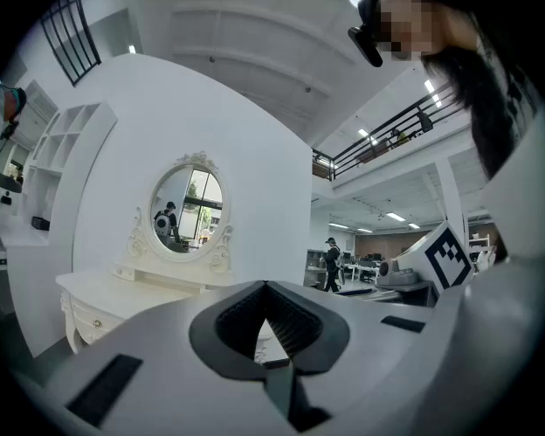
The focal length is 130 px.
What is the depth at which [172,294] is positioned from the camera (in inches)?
19.58

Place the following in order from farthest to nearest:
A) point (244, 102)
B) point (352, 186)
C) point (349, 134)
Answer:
point (349, 134) > point (352, 186) > point (244, 102)

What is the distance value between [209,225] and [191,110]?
950 millimetres

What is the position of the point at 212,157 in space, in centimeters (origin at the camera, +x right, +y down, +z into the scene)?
(-40.2, -40.8, 79.0)

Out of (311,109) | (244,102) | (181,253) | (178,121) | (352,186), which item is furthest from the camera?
(311,109)

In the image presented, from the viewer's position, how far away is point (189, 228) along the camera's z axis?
0.712 metres

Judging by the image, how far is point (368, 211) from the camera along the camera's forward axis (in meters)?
3.751

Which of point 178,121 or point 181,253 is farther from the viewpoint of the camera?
point 178,121

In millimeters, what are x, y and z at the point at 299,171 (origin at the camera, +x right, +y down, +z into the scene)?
(218, -377, 1028)

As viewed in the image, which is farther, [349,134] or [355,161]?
[349,134]

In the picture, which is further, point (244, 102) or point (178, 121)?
point (244, 102)

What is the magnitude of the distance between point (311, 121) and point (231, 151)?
442.3 cm

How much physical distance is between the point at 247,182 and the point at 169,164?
1.698 ft

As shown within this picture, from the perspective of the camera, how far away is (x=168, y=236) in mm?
657

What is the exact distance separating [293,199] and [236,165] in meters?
0.475

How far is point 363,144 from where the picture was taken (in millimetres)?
2626

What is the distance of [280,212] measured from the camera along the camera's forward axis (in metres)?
0.920

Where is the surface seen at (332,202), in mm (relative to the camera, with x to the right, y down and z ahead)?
(1671, -435, 3493)

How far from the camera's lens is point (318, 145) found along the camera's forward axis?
3921 millimetres

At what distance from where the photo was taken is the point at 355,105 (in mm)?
2534

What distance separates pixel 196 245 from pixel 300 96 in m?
4.693

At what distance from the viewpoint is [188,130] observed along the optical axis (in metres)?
0.748

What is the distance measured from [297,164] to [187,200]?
864 millimetres
